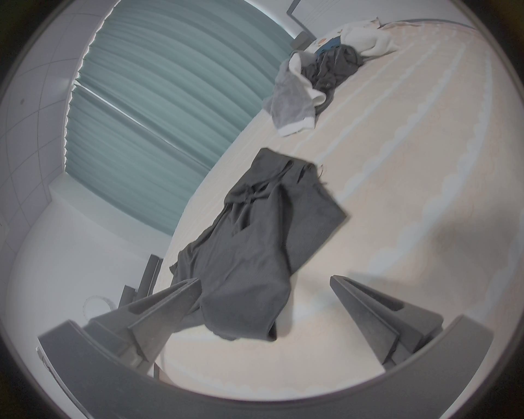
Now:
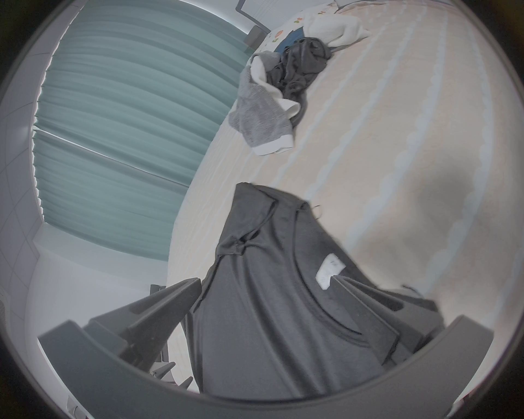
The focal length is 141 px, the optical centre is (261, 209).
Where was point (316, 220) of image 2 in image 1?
[319, 177]
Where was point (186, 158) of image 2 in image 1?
[215, 142]
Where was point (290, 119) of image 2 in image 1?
[315, 107]
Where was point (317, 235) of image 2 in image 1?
[318, 187]
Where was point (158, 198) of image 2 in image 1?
[180, 174]
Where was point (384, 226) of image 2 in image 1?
[380, 177]
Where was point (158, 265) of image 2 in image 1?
[163, 237]
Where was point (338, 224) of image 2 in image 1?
[338, 178]
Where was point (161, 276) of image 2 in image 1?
[162, 247]
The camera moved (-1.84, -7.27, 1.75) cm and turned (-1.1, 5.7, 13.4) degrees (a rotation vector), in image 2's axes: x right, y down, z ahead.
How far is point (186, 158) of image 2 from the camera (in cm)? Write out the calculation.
Match in image 1: (215, 142)
Lens distortion: too large to triangulate
Depth ≈ 136.9 cm
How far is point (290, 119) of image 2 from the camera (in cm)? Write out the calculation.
Match in image 1: (315, 107)
Lens distortion: too large to triangulate
Depth ≈ 23.8 cm
